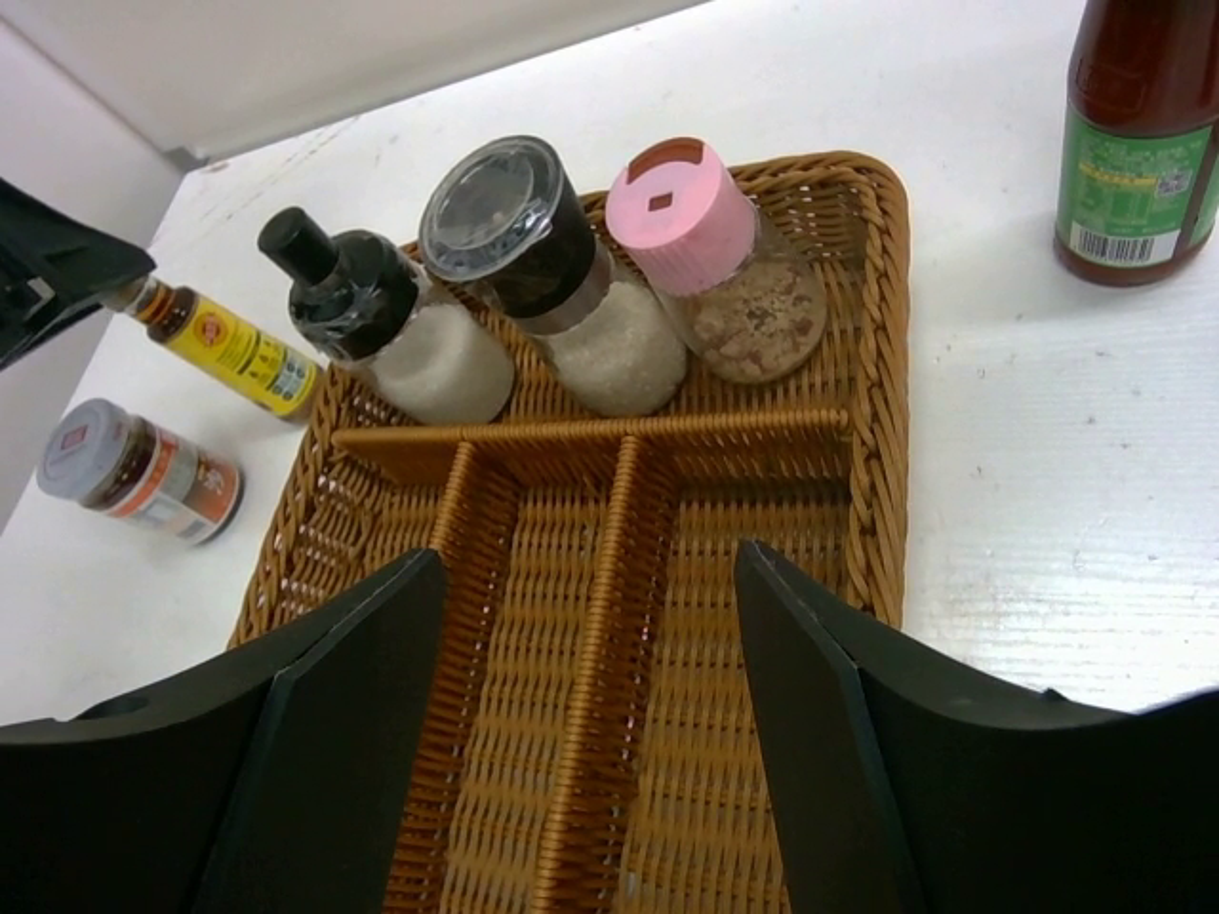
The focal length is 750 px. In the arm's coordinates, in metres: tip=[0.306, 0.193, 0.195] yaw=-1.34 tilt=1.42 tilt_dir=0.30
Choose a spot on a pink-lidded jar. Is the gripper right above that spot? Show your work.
Pink-lidded jar: at (743, 296)
Going straight down, the gripper lands at: (801, 718)
Error right in the picture ≈ 0.016 m (measured parallel to the ground, though from here the point appears left of the landing spot)
Error up in the picture ≈ 0.143 m
Picture right, in the arm's axes = (cos(yaw), sin(yaw)) = (cos(-1.34), sin(-1.34)) = (0.229, -0.973)
Picture up, in the arm's axes = (-sin(yaw), cos(yaw)) = (0.973, 0.229)
Move = error right × picture right + error up × picture up = 0.016 × (0.229, -0.973) + 0.143 × (0.973, 0.229) = (0.143, 0.017) m
New position = tip + move = (0.306, 0.193) + (0.143, 0.017) = (0.449, 0.210) m
Length of the move = √(0.143² + 0.017²) = 0.144 m
Lined up (within 0.02 m)? 0.144 ≥ 0.02, so no
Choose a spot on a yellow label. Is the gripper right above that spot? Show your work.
Yellow label: at (259, 366)
Going straight down, the gripper lands at: (801, 718)
Error right in the picture ≈ -0.282 m
Error up in the picture ≈ 0.222 m
Picture right, in the arm's axes = (cos(yaw), sin(yaw)) = (cos(-1.34), sin(-1.34)) = (0.229, -0.973)
Picture up, in the arm's axes = (-sin(yaw), cos(yaw)) = (0.973, 0.229)
Move = error right × picture right + error up × picture up = -0.282 × (0.229, -0.973) + 0.222 × (0.973, 0.229) = (0.151, 0.325) m
New position = tip + move = (0.306, 0.193) + (0.151, 0.325) = (0.457, 0.518) m
Length of the move = √(0.151² + 0.325²) = 0.358 m
Lined up (within 0.02 m)? 0.358 ≥ 0.02, so no
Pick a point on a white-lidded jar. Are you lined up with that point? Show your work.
White-lidded jar: at (111, 461)
Going straight down, the gripper lands at: (801, 718)
Error right in the picture ≈ -0.345 m
Error up in the picture ≈ 0.157 m
Picture right, in the arm's axes = (cos(yaw), sin(yaw)) = (cos(-1.34), sin(-1.34)) = (0.229, -0.973)
Picture up, in the arm's axes = (-sin(yaw), cos(yaw)) = (0.973, 0.229)
Move = error right × picture right + error up × picture up = -0.345 × (0.229, -0.973) + 0.157 × (0.973, 0.229) = (0.074, 0.372) m
New position = tip + move = (0.306, 0.193) + (0.074, 0.372) = (0.380, 0.565) m
Length of the move = √(0.074² + 0.372²) = 0.379 m
Lined up (within 0.02 m)? 0.379 ≥ 0.02, so no
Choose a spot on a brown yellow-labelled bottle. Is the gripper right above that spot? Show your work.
Brown yellow-labelled bottle: at (197, 328)
Going straight down, the gripper lands at: (801, 718)
Error right in the picture ≈ -0.283 m
Error up in the picture ≈ 0.221 m
Picture right, in the arm's axes = (cos(yaw), sin(yaw)) = (cos(-1.34), sin(-1.34)) = (0.229, -0.973)
Picture up, in the arm's axes = (-sin(yaw), cos(yaw)) = (0.973, 0.229)
Move = error right × picture right + error up × picture up = -0.283 × (0.229, -0.973) + 0.221 × (0.973, 0.229) = (0.150, 0.326) m
New position = tip + move = (0.306, 0.193) + (0.150, 0.326) = (0.456, 0.519) m
Length of the move = √(0.150² + 0.326²) = 0.359 m
Lined up (within 0.02 m)? 0.359 ≥ 0.02, so no
